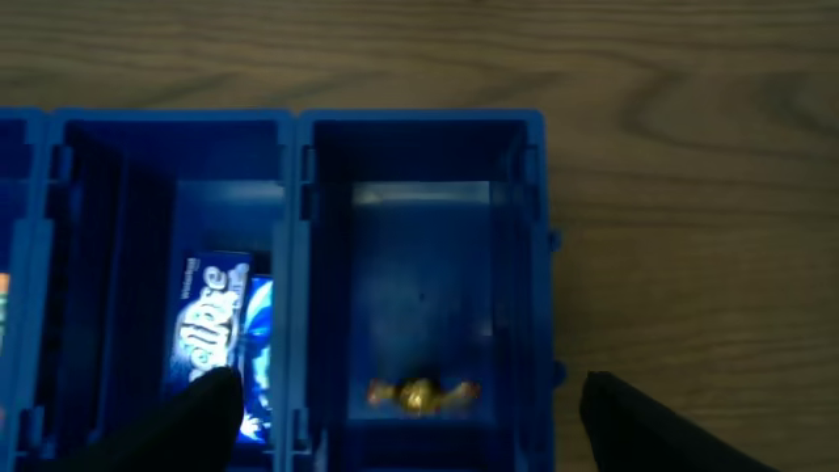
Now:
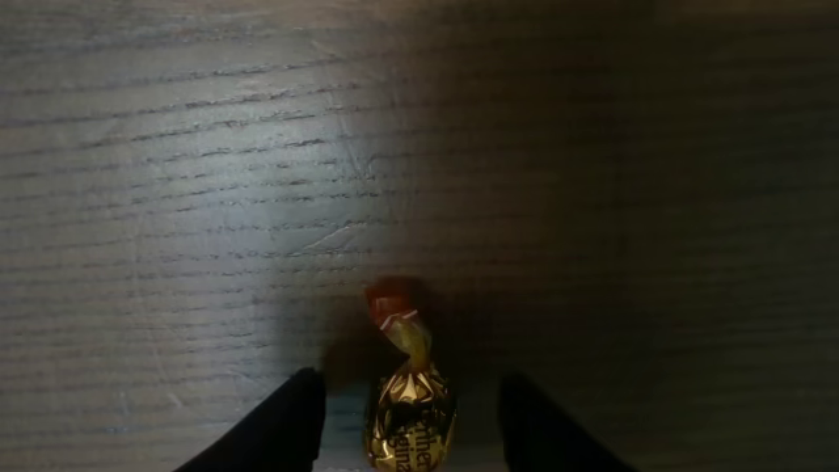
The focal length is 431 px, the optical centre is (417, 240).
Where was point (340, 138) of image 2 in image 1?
out of view
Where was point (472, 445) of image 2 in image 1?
out of view
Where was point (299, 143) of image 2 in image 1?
out of view
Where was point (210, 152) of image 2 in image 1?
out of view
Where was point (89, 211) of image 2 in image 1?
out of view
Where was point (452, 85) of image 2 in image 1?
out of view
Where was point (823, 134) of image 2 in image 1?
out of view
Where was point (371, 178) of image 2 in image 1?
out of view
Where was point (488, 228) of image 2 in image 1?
out of view
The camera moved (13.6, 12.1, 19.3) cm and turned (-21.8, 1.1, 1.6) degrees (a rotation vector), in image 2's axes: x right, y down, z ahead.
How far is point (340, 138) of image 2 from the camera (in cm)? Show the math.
In image 1: out of view, so can't triangulate
Estimated depth: about 9.3 cm
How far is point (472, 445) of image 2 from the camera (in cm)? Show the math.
In image 1: out of view, so can't triangulate
Estimated depth: about 11.3 cm
